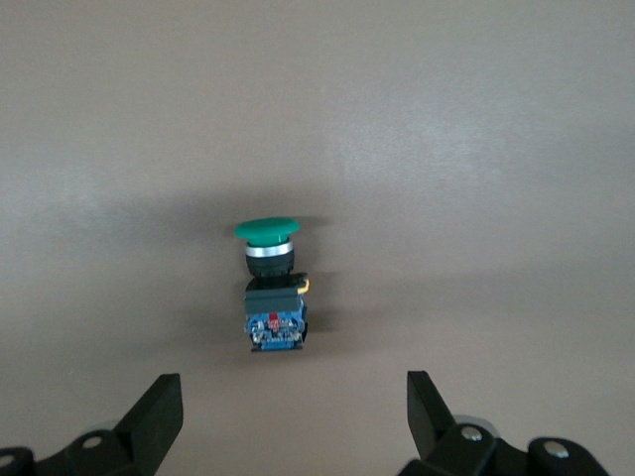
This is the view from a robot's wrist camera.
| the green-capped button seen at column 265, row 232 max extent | 4 cm |
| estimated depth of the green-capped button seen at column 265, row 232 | 22 cm |
